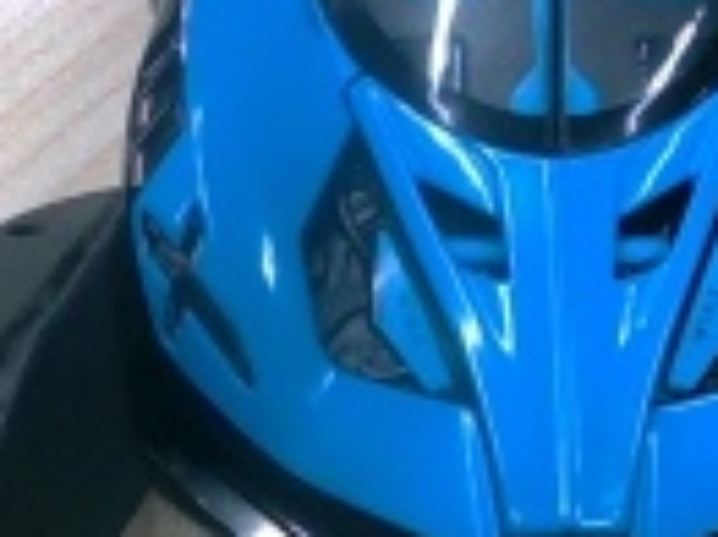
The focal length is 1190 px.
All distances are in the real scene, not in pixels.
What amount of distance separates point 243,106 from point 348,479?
26 mm

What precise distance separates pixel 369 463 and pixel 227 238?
0.018 meters

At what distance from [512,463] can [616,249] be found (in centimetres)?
1.6

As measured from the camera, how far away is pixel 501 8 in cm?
8.1

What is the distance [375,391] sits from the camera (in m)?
0.080

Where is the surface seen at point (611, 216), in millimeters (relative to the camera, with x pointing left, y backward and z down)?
(-17, -78, -4)

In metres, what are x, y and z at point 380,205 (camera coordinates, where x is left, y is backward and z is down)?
(-0.002, -0.080, -0.004)

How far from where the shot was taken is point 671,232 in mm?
78

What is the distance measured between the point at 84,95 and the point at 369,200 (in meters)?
0.057

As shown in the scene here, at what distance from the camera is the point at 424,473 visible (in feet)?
0.258

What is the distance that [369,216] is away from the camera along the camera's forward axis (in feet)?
0.264

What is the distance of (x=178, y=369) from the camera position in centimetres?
8.5

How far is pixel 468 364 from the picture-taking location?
7.8cm

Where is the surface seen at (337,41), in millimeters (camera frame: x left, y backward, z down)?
(1, -82, -16)

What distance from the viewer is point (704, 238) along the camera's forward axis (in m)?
0.079

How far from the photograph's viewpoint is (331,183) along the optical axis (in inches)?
3.18
